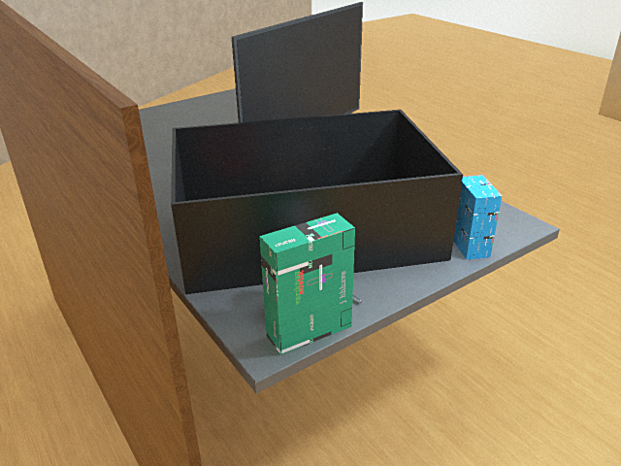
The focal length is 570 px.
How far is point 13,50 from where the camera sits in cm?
116.7

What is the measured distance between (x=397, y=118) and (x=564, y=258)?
1.413 meters

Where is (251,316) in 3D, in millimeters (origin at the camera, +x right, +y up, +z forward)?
(-119, -168, 1157)

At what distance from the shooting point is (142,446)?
57.57 inches

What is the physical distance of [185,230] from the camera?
113.7 cm

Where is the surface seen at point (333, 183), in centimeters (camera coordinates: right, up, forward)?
(6.4, 13.7, 159.9)

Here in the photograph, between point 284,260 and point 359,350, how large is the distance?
119.2cm

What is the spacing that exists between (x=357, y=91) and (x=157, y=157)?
2.230ft

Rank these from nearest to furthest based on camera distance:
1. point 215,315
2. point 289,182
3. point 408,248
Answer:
point 215,315
point 408,248
point 289,182

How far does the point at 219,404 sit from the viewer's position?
1.864 m

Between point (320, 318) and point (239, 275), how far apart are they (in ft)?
0.780

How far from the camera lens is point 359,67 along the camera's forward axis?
183.8cm

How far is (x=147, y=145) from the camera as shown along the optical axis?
6.214 ft

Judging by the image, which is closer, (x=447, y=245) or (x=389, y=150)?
(x=447, y=245)

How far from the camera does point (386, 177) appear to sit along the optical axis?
162.1 centimetres

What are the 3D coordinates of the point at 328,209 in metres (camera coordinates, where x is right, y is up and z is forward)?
(0.037, 0.049, 1.176)

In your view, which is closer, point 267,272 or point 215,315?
point 267,272

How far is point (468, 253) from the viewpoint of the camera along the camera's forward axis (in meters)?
1.306

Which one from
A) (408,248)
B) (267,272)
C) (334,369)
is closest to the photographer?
(267,272)

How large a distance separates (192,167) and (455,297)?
4.246ft

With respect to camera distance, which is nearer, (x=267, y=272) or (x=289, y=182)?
(x=267, y=272)

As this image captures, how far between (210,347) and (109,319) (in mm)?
883

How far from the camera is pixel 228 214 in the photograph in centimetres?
113.6
